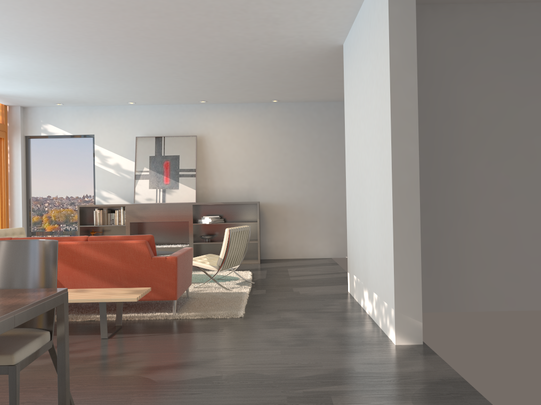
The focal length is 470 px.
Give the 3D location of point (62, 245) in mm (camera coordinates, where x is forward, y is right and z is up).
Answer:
(4633, -2036, -417)

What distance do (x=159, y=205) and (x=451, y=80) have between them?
5740 millimetres

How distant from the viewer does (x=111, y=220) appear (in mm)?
8948

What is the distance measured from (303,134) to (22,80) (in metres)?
5.04

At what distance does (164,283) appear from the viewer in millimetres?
4721

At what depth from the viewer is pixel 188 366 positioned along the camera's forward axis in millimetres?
3359

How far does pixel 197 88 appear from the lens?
8185 mm

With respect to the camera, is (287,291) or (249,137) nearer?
(287,291)

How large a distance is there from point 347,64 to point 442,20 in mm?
1233

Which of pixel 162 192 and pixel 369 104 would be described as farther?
pixel 162 192

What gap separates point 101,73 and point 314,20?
142 inches

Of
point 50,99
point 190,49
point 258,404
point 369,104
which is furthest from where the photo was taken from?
point 50,99

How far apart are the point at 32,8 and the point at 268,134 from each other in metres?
5.35

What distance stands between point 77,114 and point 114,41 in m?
4.24

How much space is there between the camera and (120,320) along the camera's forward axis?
449cm

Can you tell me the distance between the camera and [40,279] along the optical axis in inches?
107

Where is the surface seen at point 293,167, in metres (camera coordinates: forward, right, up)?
(9.49, 0.47, 0.70)

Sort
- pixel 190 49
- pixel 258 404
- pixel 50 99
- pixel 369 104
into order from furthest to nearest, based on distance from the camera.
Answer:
pixel 50 99 > pixel 190 49 > pixel 369 104 > pixel 258 404

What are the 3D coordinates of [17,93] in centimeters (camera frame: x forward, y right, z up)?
(833, -447, 192)

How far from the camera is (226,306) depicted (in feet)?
16.8

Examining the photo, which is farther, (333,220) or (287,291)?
(333,220)

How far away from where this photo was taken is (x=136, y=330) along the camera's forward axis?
4.36m

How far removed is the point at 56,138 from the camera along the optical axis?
376 inches
